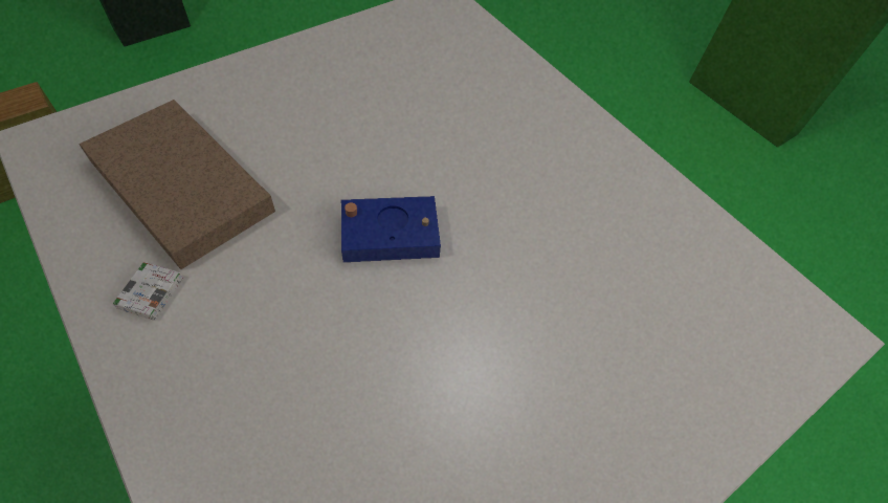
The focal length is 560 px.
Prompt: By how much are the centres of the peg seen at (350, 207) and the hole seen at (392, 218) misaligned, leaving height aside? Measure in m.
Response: 0.053

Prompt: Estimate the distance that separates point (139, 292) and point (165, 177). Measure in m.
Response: 0.157

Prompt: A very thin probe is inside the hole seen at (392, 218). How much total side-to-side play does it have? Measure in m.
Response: 0.039

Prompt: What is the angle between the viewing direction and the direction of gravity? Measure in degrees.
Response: 34

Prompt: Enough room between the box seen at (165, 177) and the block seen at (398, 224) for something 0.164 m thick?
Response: no

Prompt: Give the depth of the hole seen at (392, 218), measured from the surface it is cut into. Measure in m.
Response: 0.005

